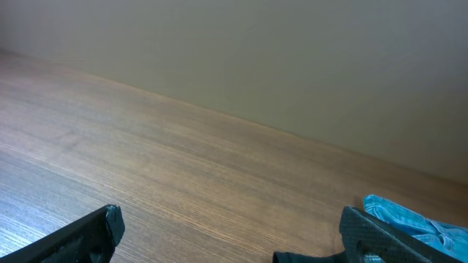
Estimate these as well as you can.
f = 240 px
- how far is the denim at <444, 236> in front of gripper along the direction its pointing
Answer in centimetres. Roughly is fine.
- 16 centimetres
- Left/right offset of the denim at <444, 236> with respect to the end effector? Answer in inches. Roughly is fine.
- right: 11 inches
